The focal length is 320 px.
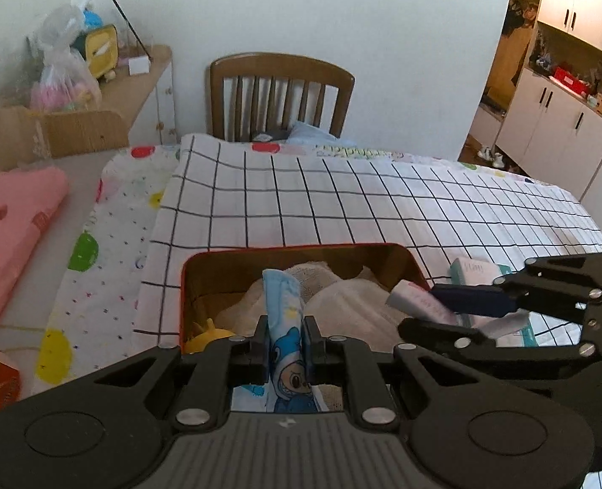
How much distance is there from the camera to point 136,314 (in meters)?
0.237

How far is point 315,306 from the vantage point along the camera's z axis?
209 mm

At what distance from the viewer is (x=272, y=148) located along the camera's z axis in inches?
18.06

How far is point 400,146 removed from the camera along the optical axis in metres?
1.273

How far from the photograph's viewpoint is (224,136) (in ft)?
3.393

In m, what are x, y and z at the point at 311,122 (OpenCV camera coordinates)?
(0.039, -0.412, 1.016)

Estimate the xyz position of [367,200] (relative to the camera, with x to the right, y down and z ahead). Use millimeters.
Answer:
(85, -56, 397)

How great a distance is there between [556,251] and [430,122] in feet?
3.211

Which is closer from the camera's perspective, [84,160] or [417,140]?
[84,160]

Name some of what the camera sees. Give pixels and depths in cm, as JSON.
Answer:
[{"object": "checked cloth", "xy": [332, 203], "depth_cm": 38.2}, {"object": "wooden chair", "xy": [281, 93], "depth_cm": 96.7}, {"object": "blue cartoon mask", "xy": [283, 304], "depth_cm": 13.5}, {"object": "red tin", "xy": [290, 250], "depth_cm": 23.8}]

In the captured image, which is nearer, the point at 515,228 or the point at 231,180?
the point at 231,180

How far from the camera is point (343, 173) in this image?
1.420 ft

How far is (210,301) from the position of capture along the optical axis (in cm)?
24.8

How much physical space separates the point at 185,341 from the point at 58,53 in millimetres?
524

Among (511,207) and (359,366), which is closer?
(359,366)

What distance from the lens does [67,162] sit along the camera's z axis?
1.238ft

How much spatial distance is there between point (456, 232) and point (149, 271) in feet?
1.199

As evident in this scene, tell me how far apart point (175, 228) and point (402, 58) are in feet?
3.561
